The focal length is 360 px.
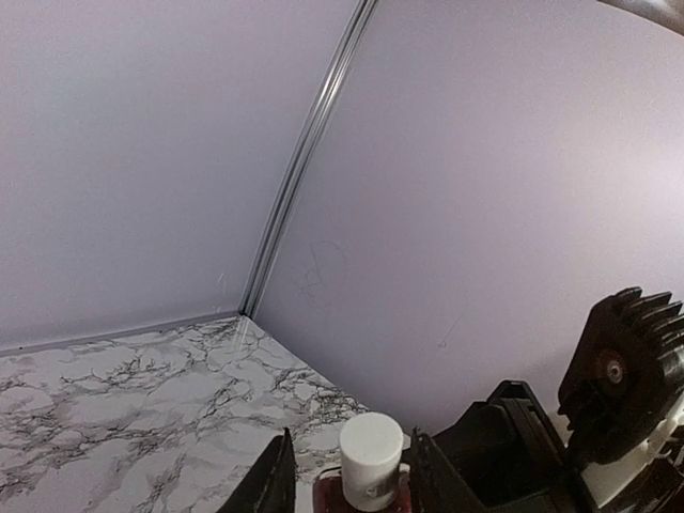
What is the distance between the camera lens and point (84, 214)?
1.495 feet

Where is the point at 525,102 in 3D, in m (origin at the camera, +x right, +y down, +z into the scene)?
(0.319, -0.292, 0.555)

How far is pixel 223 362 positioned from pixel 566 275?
24.98 inches

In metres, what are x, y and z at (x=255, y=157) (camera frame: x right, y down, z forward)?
(-0.190, -0.217, 0.702)

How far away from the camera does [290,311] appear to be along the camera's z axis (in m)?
0.83

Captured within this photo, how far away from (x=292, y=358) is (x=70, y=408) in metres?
0.46

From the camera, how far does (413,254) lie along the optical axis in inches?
26.74

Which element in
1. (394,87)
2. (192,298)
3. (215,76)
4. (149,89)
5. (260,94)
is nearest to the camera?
(149,89)

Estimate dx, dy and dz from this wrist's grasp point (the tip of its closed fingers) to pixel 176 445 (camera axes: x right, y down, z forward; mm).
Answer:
(-236, 194, 320)

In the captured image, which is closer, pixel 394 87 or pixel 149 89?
pixel 149 89

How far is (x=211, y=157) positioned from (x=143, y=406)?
1.448 ft

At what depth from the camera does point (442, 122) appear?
0.64 metres

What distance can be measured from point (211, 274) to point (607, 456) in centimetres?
76.2

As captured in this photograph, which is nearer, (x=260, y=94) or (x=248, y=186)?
(x=260, y=94)

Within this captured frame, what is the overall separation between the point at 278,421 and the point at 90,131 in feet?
1.76

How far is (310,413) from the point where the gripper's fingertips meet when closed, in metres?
0.55

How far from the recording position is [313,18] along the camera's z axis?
62.6cm

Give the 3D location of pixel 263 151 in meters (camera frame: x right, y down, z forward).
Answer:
(-0.176, -0.232, 0.709)

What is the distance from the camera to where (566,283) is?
538 millimetres

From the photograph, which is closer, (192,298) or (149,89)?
(149,89)

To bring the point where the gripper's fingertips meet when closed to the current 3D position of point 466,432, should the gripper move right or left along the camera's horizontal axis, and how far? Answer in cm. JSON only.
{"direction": "right", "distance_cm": 4.6}

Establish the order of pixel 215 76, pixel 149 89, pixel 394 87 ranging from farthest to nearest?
pixel 394 87, pixel 215 76, pixel 149 89

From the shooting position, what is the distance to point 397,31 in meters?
0.67

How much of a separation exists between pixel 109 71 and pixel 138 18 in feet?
0.29

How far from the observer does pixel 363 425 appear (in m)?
0.08

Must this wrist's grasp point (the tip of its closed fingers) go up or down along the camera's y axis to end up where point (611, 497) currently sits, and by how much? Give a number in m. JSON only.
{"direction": "down", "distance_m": 0.039}

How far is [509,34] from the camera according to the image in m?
0.55
